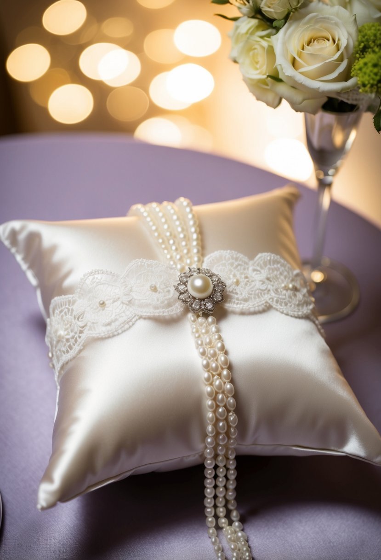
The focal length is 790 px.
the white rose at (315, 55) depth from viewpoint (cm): 60
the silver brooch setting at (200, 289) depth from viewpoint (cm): 60
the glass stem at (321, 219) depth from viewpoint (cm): 77
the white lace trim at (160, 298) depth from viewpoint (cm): 60
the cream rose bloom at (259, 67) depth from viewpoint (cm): 63
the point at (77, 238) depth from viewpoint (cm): 64
